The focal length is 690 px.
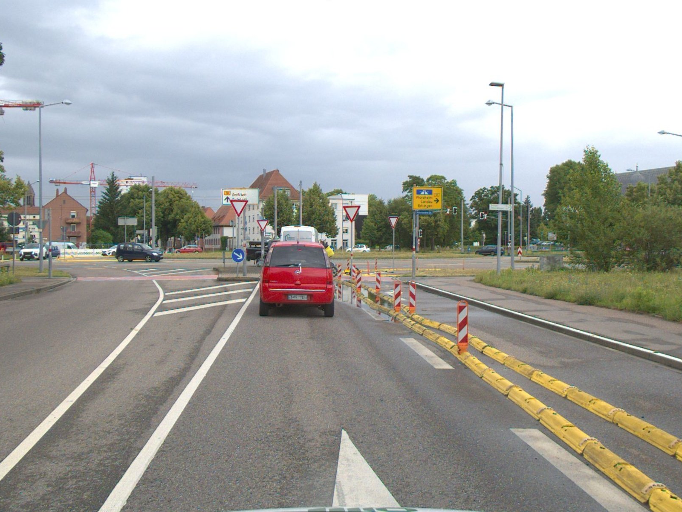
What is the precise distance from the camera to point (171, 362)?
29.3ft

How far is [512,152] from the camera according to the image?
4193 centimetres

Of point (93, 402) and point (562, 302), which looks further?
point (562, 302)

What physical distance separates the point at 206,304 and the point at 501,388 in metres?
11.4

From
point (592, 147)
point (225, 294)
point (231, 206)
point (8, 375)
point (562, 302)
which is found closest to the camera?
point (8, 375)

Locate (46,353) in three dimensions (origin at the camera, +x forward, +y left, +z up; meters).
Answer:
(10.10, 4.36, -1.37)

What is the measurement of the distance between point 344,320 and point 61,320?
237 inches

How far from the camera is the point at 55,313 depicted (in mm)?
16179

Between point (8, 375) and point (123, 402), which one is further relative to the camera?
point (8, 375)

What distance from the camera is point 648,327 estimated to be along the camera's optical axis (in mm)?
12471

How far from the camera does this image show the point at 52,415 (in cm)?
625

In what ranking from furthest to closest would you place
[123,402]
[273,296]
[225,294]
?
[225,294] > [273,296] > [123,402]

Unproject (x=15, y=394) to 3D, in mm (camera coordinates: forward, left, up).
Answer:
(7152, 3409, -1384)

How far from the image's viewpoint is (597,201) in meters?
34.2

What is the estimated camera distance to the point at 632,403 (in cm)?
690

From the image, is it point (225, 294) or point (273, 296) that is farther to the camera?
point (225, 294)

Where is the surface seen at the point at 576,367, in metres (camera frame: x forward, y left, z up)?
(9.02, -3.05, -1.38)

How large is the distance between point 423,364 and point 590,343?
3928 mm

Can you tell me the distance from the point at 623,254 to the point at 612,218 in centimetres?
201

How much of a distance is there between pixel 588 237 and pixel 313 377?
91.1 feet

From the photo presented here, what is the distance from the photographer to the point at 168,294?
2250 centimetres

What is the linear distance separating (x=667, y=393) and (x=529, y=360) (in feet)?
7.07

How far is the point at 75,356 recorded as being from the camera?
964cm
